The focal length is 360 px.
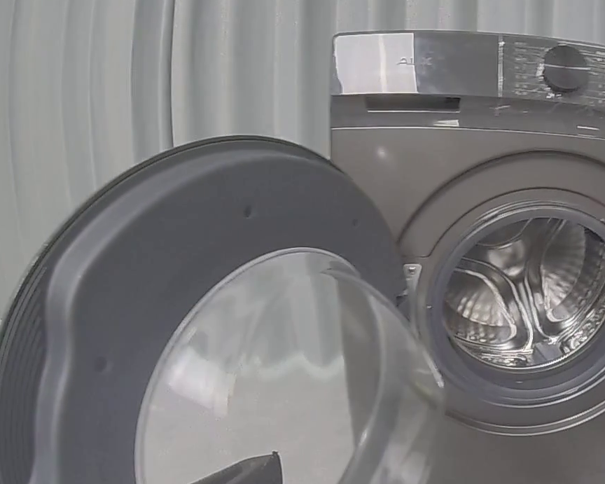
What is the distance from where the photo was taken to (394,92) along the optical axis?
0.426 meters

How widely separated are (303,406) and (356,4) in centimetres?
97.3

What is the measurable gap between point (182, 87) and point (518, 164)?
3.274 feet

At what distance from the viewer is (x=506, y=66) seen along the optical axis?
37.1 centimetres

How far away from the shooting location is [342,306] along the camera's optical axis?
13.93 inches

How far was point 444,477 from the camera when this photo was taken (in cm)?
55.3

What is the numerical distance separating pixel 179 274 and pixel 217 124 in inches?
38.15

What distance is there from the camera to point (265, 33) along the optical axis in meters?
0.990

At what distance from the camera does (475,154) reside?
414 mm

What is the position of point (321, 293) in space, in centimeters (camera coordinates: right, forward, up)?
(1.6, 33.2, -4.6)

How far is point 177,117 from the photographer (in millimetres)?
1114

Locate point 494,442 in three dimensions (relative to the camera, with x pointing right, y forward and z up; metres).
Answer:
(0.303, 0.497, -0.345)

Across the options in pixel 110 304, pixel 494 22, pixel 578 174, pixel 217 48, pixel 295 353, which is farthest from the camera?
pixel 217 48

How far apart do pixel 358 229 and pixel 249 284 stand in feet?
0.449

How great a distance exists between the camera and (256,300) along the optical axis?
0.276 meters

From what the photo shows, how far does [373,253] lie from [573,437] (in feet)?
1.601

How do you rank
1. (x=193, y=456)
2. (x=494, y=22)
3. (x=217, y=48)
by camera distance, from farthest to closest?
1. (x=217, y=48)
2. (x=494, y=22)
3. (x=193, y=456)

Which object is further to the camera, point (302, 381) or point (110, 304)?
point (302, 381)

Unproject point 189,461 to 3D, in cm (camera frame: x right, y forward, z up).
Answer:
(-8.5, 23.0, -14.2)

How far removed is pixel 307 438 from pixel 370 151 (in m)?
0.347

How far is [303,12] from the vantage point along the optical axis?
93.4cm

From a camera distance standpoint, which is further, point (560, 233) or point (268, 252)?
point (560, 233)

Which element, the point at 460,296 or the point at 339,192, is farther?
the point at 460,296
